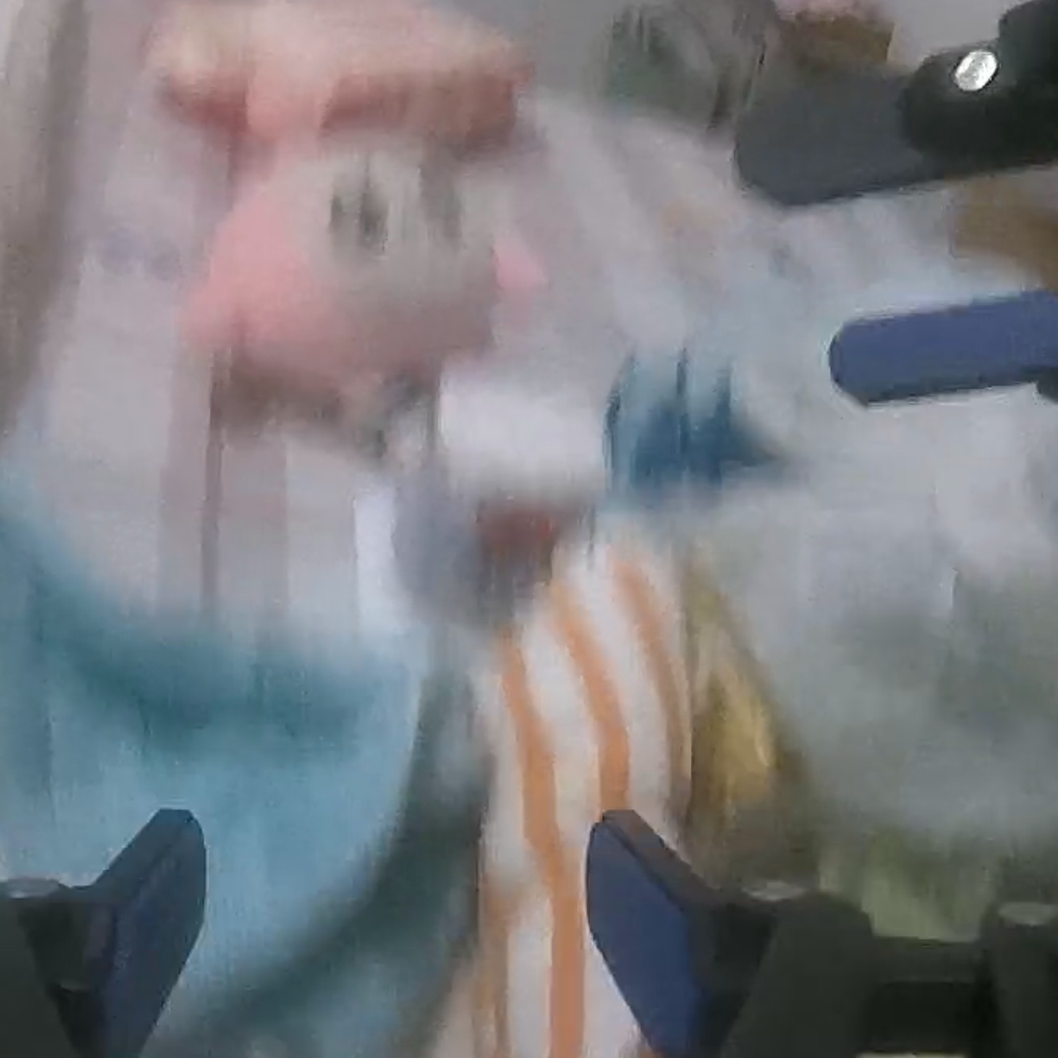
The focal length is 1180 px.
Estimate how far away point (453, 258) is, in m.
0.37
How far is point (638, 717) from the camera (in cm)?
24.4
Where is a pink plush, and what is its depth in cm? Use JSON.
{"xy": [348, 277], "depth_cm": 35.0}
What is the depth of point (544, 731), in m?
0.25
